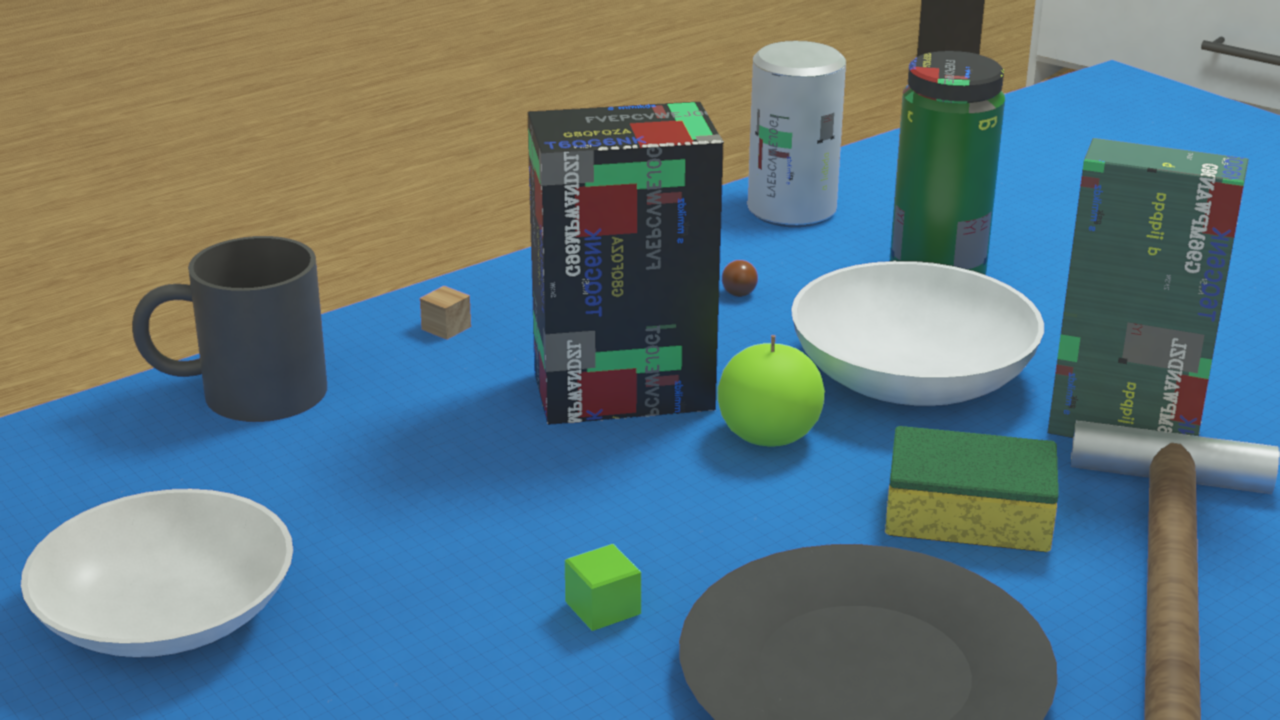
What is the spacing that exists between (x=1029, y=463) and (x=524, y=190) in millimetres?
2028

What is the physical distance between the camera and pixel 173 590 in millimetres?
917

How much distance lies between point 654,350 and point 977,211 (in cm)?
27.2

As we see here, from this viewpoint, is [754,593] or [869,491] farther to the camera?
[869,491]

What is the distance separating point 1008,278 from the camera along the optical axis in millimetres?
1245

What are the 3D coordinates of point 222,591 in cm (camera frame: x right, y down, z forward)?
(-21.3, 11.8, 91.7)

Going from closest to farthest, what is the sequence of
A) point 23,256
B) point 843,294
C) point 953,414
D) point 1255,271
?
1. point 953,414
2. point 843,294
3. point 1255,271
4. point 23,256

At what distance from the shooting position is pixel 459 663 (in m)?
0.873

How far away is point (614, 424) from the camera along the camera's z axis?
1.071 m

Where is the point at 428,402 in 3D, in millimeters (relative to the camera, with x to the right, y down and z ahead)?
(-128, 26, 1093)

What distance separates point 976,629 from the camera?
34.78 inches

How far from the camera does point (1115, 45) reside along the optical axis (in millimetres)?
2116

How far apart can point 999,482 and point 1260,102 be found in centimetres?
125.3

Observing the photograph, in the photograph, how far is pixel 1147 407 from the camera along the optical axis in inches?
40.67

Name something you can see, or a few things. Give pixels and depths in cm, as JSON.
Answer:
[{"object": "sponge", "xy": [973, 489], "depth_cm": 94.4}, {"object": "box", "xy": [625, 260], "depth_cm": 102.6}]

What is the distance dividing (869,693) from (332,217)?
2102 millimetres

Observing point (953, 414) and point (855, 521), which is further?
point (953, 414)

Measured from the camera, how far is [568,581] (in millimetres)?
905
